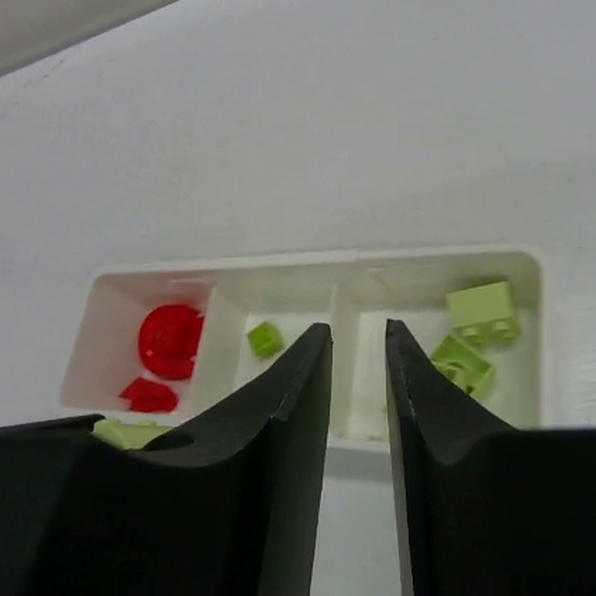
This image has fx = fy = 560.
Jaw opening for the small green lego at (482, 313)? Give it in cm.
3.1 cm
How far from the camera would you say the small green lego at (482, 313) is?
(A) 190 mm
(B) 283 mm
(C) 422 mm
B
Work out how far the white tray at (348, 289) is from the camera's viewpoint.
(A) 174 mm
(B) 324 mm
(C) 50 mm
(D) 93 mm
B
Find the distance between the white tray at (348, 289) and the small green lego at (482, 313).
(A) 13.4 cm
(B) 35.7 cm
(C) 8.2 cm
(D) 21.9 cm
C
